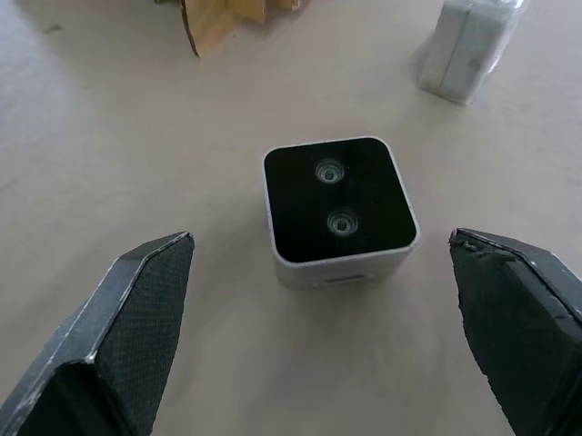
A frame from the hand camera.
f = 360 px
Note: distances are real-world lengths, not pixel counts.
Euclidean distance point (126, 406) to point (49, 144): 122 mm.
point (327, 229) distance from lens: 99 mm.
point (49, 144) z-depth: 142 mm.
